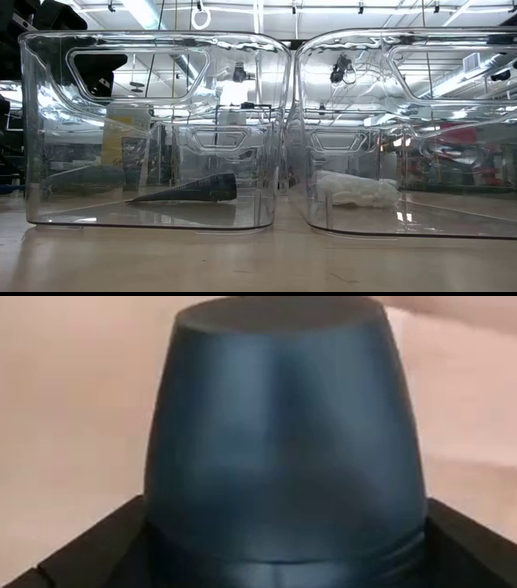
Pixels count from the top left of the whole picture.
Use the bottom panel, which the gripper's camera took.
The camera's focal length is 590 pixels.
the dark grey oval tube at (284, 497) distance from viewpoint: 8.2 cm
depth reading for the point at (455, 384): 20.1 cm
measured depth of the point at (277, 359): 8.1 cm
the point at (3, 579) distance from lens: 19.3 cm
the point at (437, 570) camera range: 9.1 cm
camera depth of the point at (321, 386): 8.2 cm
